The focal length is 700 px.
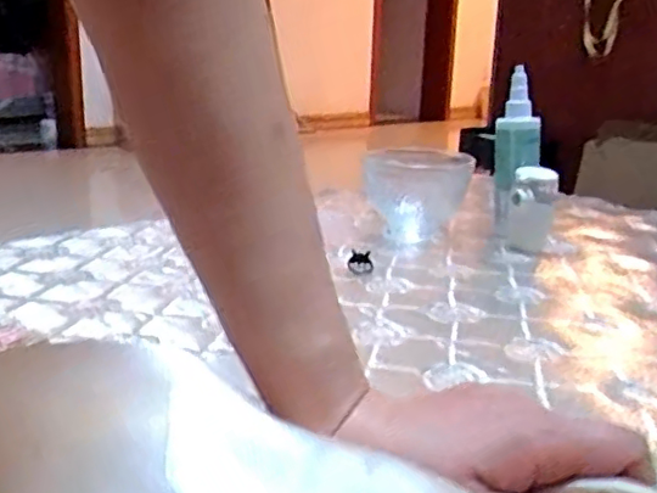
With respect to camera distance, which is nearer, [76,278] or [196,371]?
[196,371]

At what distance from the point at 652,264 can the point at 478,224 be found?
16.1 centimetres

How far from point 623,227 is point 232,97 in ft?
1.762

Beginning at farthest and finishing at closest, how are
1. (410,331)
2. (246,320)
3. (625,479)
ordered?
(410,331) → (246,320) → (625,479)

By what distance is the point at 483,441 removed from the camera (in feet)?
0.803

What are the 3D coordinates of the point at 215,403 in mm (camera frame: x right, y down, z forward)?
(-38, 53, 237)

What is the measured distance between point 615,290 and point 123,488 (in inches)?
15.76

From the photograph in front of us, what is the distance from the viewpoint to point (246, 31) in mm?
285

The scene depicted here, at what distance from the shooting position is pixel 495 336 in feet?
1.411

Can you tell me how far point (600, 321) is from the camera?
457 millimetres

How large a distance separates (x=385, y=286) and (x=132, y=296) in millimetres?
179

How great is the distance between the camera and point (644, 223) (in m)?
0.705

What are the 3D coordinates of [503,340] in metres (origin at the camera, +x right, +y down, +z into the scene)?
(0.106, 0.057, 0.425)

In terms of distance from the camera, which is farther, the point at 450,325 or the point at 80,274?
the point at 80,274

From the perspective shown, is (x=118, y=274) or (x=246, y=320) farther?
(x=118, y=274)

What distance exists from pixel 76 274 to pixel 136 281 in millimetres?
51

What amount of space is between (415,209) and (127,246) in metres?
0.254

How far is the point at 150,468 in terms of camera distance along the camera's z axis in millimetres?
211

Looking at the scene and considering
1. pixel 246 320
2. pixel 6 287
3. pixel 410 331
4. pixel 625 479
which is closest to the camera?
pixel 625 479

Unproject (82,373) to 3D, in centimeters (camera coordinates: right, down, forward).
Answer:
(-8.8, 4.5, 25.2)

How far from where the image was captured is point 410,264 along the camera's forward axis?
0.568m

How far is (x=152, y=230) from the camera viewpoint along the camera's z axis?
2.014 ft

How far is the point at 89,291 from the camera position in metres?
0.480
